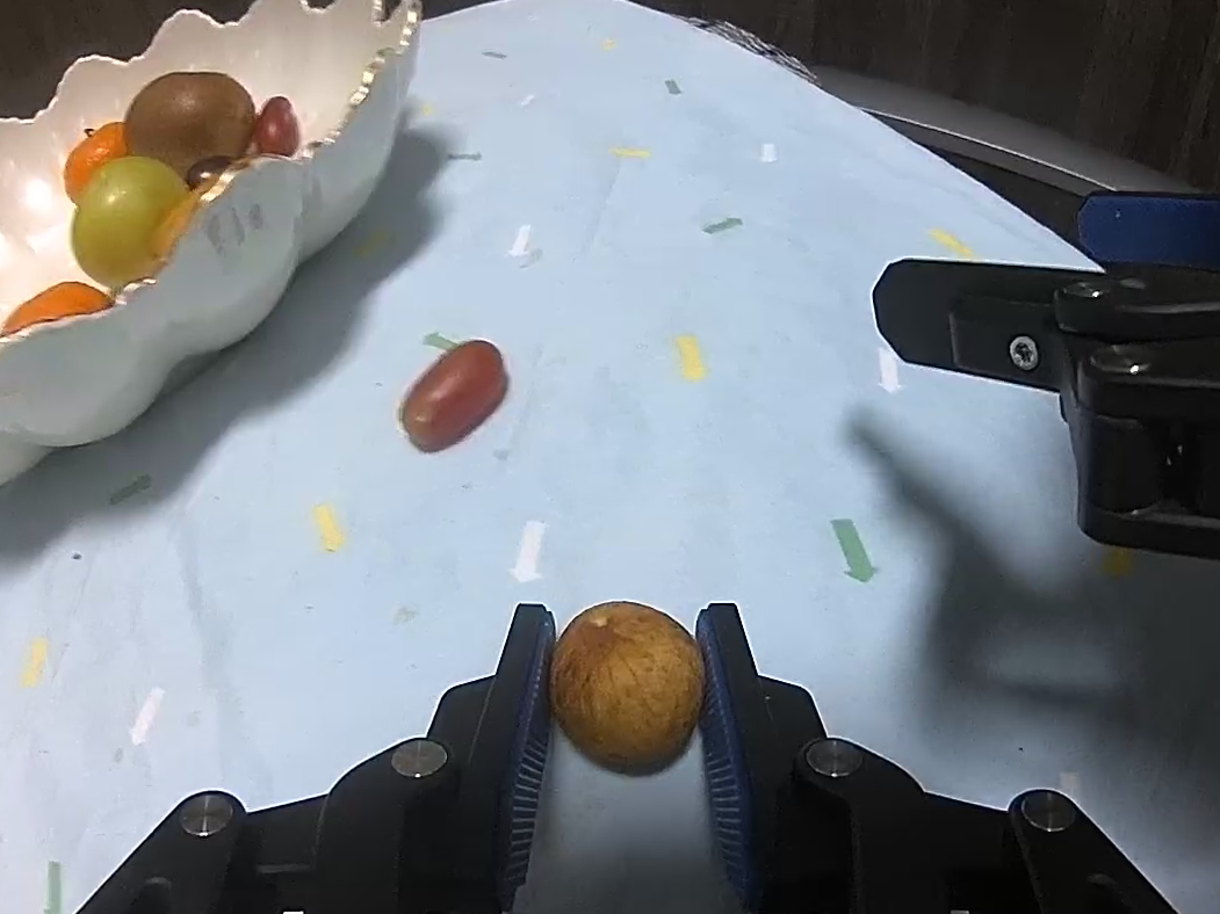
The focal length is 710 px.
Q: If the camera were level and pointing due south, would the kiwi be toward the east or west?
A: east
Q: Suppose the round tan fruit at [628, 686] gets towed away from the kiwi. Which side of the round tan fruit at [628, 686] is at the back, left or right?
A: left
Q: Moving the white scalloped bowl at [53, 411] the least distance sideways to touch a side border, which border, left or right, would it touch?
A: left
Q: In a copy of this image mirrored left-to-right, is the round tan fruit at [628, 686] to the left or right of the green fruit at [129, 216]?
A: left
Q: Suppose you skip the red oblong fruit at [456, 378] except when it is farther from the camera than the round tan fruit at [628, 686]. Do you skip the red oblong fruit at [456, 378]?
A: no
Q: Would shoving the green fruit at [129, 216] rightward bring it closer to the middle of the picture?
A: yes
